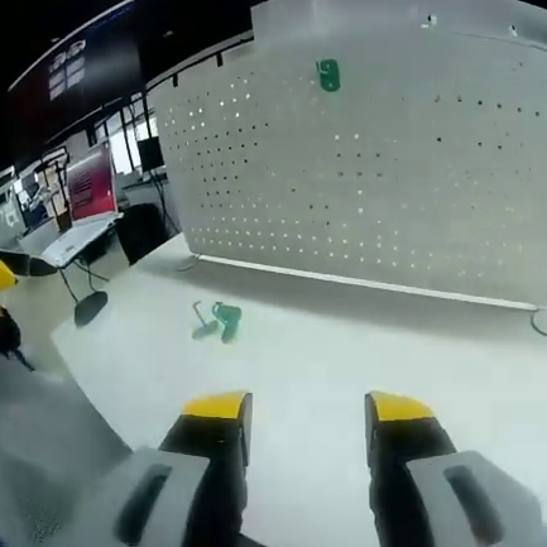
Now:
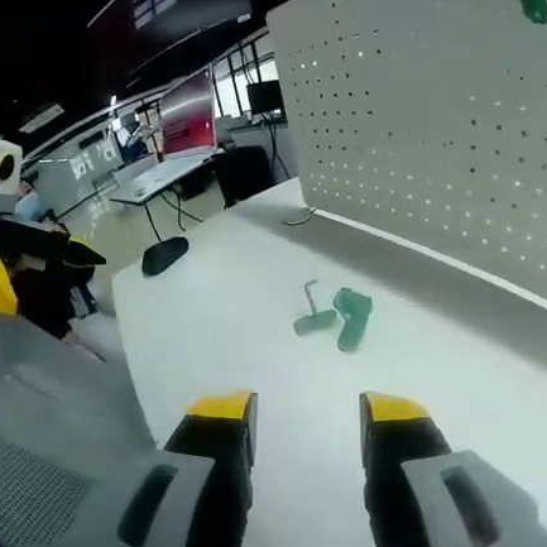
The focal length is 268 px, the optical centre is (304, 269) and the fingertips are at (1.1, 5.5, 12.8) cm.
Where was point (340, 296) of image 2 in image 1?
[217, 309]
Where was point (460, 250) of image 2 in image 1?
[311, 265]
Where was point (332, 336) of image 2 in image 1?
[217, 336]
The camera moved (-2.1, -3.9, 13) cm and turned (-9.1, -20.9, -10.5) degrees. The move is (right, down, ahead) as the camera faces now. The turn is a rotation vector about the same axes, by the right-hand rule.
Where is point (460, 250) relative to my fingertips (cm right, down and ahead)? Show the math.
Same point in image 1: (311, 265)
Lens distortion: too large to triangulate
Depth ~ 28.6 cm
Right of the camera ~ 18.9 cm
Down from the camera ~ -2.3 cm
Offset = (right, down, depth) - fingertips = (18.9, -2.3, 28.6) - (1.1, 5.5, 12.8) = (17.8, -7.8, 15.8) cm
Would closing now pinch that exact spot? no
